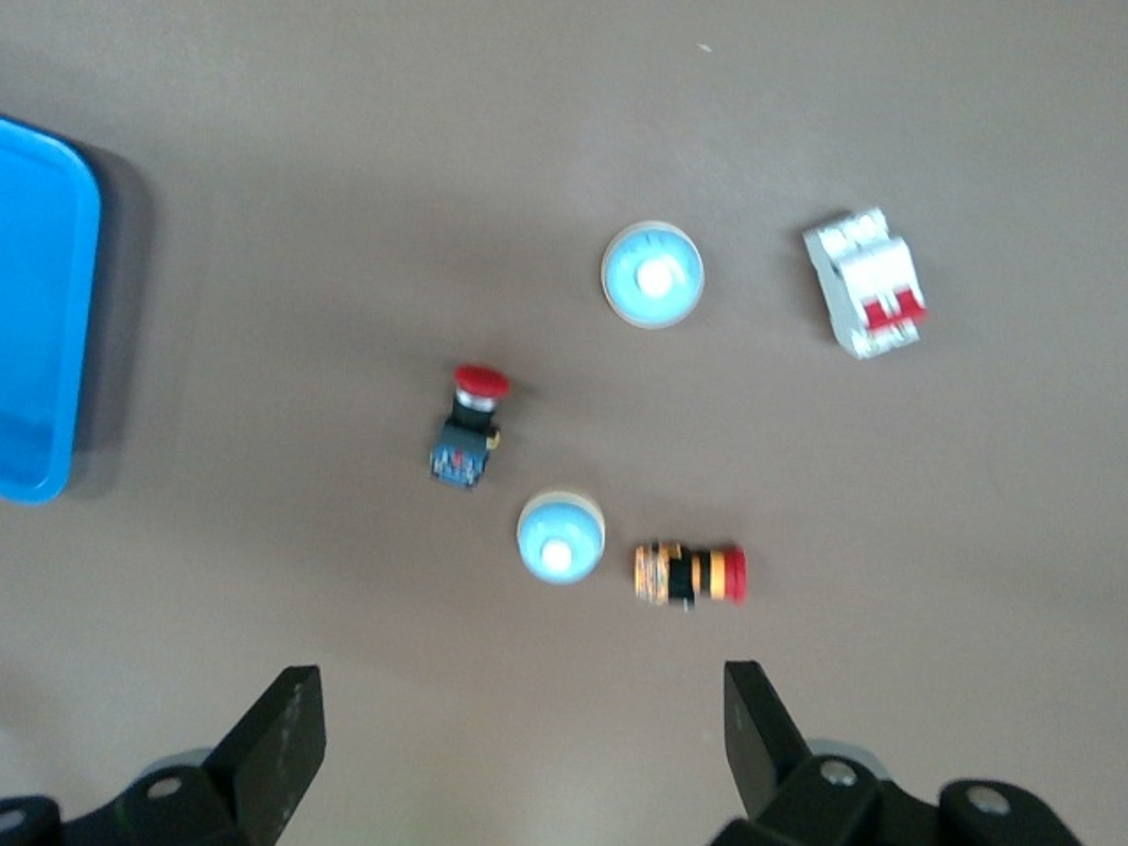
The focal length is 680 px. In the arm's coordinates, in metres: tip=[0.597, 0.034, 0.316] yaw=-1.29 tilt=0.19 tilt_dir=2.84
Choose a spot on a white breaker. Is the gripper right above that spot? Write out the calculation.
White breaker: at (864, 284)
Going straight down, the gripper lands at: (597, 385)
Offset right in the image: about 0.150 m
Offset up in the image: about 0.074 m
Image right, in the arm's axes = (cos(yaw), sin(yaw)) = (cos(-1.29), sin(-1.29)) = (0.277, -0.961)
Image up, in the arm's axes = (-sin(yaw), cos(yaw)) = (0.961, 0.277)
Move = offset right * image right + offset up * image up = 0.150 * (0.277, -0.961) + 0.074 * (0.961, 0.277) = (0.113, -0.124) m
Target = tip + move = (0.597, 0.034) + (0.113, -0.124) = (0.710, -0.090) m
Length of the move = sqrt(0.113^2 + (-0.124)^2) = 0.168 m
Lined up (within 0.02 m)? 0.168 >= 0.02, so no
